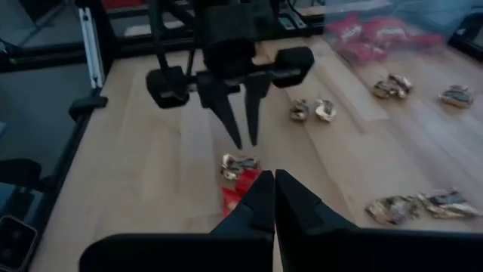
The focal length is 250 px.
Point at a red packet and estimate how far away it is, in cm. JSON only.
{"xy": [249, 174], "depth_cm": 29.3}
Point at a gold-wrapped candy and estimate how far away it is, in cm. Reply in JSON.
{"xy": [235, 165], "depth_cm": 31.0}
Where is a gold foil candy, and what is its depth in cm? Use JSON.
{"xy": [324, 109], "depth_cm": 36.5}
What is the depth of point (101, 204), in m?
0.289
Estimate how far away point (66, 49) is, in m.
0.545
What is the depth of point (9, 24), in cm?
292.1
